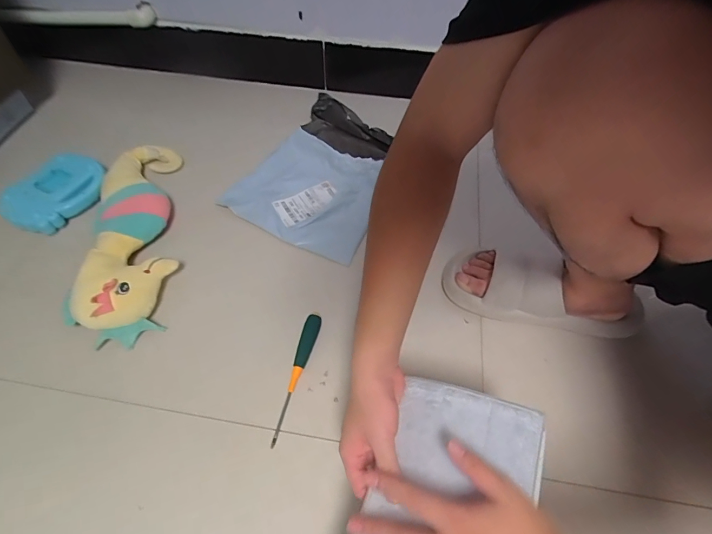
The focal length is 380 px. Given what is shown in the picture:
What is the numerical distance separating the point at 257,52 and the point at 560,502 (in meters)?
1.200

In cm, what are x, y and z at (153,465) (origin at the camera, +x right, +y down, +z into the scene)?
(-26.5, 26.0, 49.5)

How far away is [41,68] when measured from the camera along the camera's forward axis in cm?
101.3

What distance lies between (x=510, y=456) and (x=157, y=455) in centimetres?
44.0

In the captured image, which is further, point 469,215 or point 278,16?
point 278,16

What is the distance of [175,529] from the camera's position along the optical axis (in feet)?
1.501

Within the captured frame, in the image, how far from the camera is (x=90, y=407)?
1.735 ft

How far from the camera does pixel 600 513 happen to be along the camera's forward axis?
18.61 inches

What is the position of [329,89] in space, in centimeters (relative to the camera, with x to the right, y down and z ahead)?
(-6.9, -45.7, 97.5)

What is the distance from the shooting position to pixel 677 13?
0.171 m

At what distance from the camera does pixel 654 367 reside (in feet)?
1.812

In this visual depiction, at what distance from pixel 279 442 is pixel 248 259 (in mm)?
325

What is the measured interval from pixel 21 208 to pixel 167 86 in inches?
19.38

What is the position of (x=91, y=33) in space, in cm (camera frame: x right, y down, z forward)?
(-68.9, -60.9, 98.5)

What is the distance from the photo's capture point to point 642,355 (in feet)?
1.846

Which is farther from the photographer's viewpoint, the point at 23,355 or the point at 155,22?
the point at 155,22

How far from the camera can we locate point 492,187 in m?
0.694

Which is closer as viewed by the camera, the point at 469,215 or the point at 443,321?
the point at 443,321

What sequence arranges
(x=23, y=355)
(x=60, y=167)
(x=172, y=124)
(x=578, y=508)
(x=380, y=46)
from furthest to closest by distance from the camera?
1. (x=172, y=124)
2. (x=380, y=46)
3. (x=60, y=167)
4. (x=23, y=355)
5. (x=578, y=508)

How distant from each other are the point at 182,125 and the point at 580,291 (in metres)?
1.074

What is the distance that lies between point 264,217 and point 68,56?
78.9cm

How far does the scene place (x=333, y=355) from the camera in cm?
57.7

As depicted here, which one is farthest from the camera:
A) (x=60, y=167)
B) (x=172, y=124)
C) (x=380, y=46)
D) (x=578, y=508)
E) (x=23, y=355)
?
(x=172, y=124)
